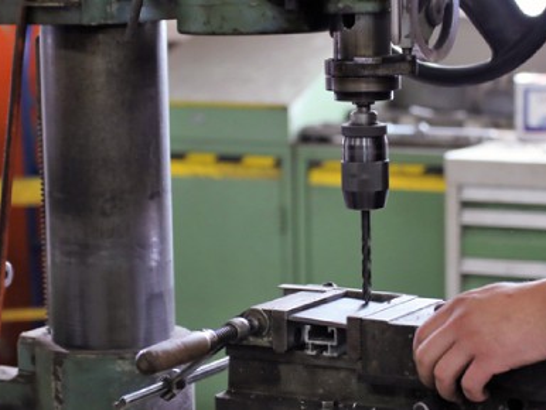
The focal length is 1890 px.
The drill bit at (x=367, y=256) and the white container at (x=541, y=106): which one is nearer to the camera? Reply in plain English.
The drill bit is closer.
